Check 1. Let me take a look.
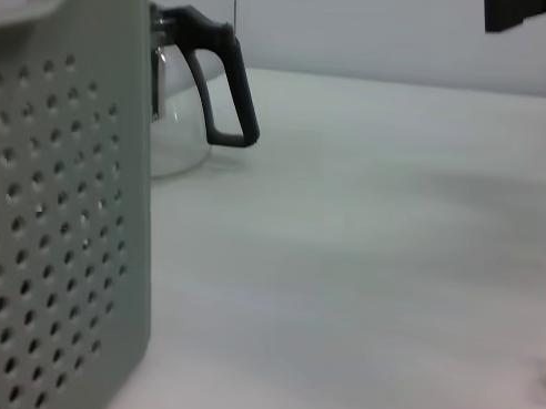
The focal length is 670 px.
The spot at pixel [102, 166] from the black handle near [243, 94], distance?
around 27.6 cm
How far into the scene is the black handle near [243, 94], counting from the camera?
around 49.0 cm
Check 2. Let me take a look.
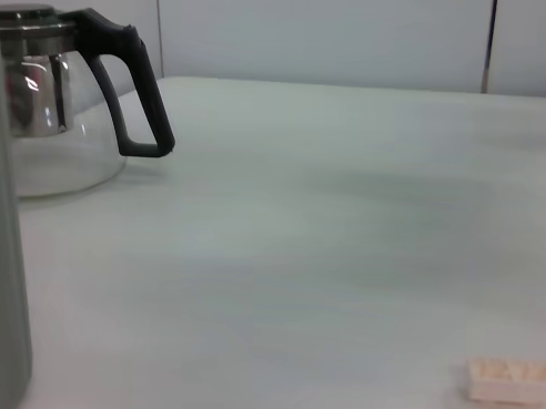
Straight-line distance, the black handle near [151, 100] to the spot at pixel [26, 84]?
around 8.3 cm
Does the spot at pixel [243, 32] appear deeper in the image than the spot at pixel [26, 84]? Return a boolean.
true
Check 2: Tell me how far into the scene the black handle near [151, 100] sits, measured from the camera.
around 46.1 cm
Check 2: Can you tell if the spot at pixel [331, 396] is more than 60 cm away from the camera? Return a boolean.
false
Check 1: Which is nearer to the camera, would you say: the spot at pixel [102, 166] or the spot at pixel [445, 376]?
the spot at pixel [102, 166]
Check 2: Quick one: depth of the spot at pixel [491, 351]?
around 30.1 cm
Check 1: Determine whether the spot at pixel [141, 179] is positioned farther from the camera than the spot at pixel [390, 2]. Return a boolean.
false
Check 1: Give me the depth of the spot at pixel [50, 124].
around 19.4 cm
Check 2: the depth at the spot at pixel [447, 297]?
around 34.3 cm
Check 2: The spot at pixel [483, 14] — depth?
around 72.9 cm
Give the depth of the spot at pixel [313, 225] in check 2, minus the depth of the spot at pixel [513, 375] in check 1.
12.3 cm
